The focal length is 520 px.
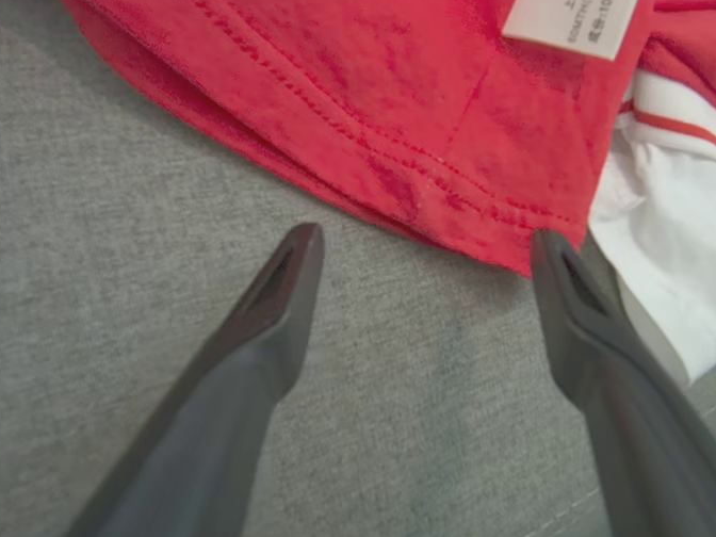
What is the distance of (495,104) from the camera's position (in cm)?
12.4

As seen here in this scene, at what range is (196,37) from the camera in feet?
0.32

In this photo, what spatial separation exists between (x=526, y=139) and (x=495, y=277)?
0.123ft

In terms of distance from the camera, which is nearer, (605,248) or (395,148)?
(395,148)

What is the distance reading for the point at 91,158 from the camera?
0.10 meters

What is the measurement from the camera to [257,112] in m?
0.11

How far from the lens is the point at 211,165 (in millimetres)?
112

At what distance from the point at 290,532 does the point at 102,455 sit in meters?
0.04

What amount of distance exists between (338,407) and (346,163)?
5.4 cm

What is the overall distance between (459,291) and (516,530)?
0.06 meters

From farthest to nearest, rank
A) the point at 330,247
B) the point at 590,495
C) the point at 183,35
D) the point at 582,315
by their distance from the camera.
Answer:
1. the point at 590,495
2. the point at 330,247
3. the point at 183,35
4. the point at 582,315

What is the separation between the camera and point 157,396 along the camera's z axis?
10.2 centimetres

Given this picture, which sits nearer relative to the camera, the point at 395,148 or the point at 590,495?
the point at 395,148

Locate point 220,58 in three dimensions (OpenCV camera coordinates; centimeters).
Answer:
(-2.7, -4.2, 10.1)

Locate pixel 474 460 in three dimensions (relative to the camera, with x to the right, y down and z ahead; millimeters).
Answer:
(29, 47, 129)

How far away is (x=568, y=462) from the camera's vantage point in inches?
5.58

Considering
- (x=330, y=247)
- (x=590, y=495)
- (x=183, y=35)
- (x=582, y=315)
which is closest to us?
(x=582, y=315)

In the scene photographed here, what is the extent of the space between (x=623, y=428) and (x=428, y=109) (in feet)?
0.27

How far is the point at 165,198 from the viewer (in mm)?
108

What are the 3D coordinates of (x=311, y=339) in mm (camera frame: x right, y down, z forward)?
(-10, 15, 115)

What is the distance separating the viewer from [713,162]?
149 mm

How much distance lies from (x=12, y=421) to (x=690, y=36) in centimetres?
18.0

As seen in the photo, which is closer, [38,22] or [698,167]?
[38,22]
